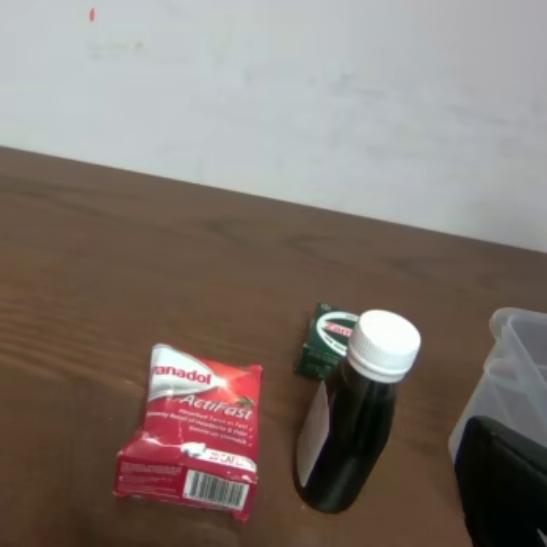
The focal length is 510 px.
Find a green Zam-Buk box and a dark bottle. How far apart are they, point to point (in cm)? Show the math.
Green Zam-Buk box: pixel (331, 326), depth ≈ 37.1 cm
Dark bottle: pixel (348, 420), depth ≈ 24.0 cm
Difference in the image plane ≈ 3.8 cm
Depth difference = 37.1 - 24.0 = 13.1 cm
Total distance = sqrt(difference in the image plane^2 + depth difference^2) = sqrt(3.8^2 + 13.1^2) = 13.6 cm
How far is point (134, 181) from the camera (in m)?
0.602
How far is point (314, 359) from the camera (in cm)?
35.4
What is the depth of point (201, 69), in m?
0.554
